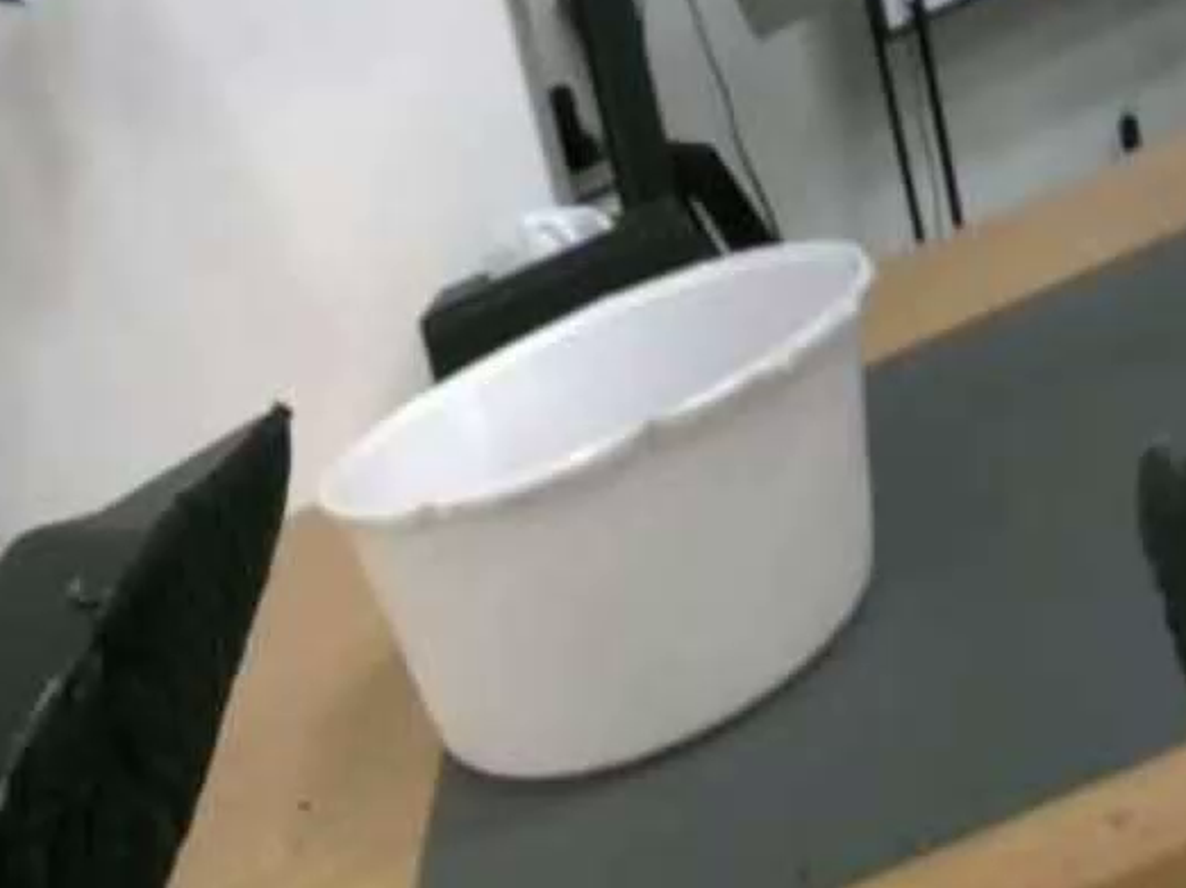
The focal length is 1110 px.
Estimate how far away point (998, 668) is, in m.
0.363
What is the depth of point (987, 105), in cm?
303.9
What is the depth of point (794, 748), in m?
0.369
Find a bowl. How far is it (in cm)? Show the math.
Location: (625, 521)
Endpoints: (398, 645), (863, 408)
Size in pixels = sqrt((863 - 398)**2 + (645 - 408)**2) = 522 px
Real size ~ 18.4 cm
Depth = focal length * real size / size in pixels = 1110 * 18.4 / 522 = 39.1 cm
